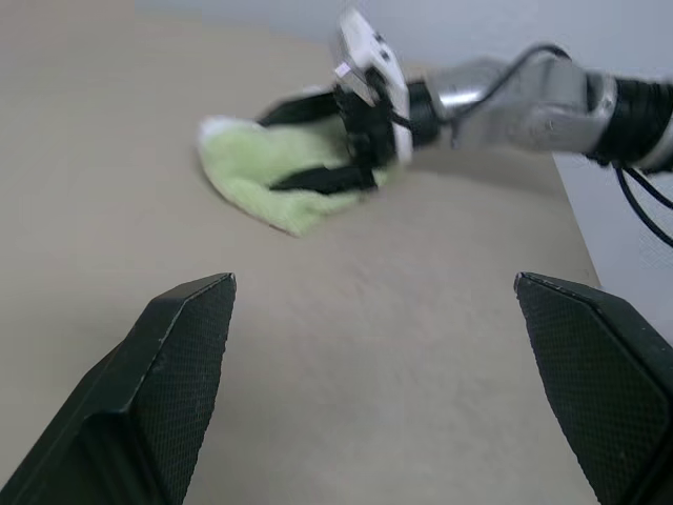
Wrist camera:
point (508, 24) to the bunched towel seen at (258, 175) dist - 485 mm
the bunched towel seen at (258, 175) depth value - 301 mm
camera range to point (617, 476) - 65 mm
